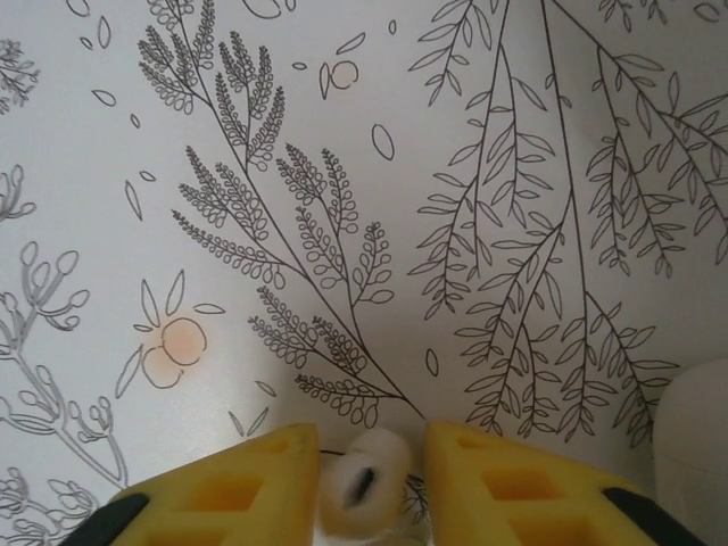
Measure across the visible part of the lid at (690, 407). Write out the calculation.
True span ≈ 1.8 cm
Edge pixels: (690, 369), (690, 465)
Span in the image = 465 - 369 = 96 px
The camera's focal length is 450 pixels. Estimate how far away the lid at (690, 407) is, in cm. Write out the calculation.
Depth = focal length * true span / span in the image = 450 * 1.8 / 96 = 8.4 cm
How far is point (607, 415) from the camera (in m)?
0.091
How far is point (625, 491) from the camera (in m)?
0.062
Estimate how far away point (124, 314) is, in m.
0.100
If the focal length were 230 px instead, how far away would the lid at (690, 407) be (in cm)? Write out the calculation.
Depth = focal length * true span / span in the image = 230 * 1.8 / 96 = 4.3 cm
